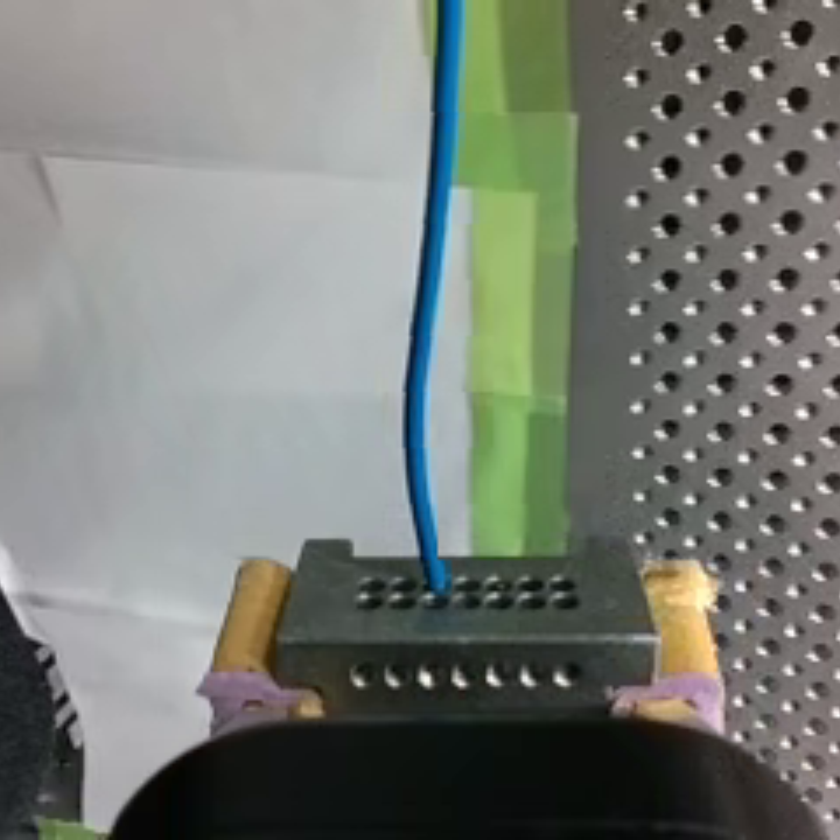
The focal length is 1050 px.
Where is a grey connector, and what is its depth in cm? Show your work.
Location: (463, 621)
Endpoints: (278, 628), (652, 628)
Apparent size = 652 − 278 = 374 px
True size ≈ 4.1 cm
Distance = focal length × true size / apparent size = 1050 × 4.1 / 374 = 11.5 cm
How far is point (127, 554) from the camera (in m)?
0.553
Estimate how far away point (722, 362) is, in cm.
38.6
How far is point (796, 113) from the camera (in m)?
0.340
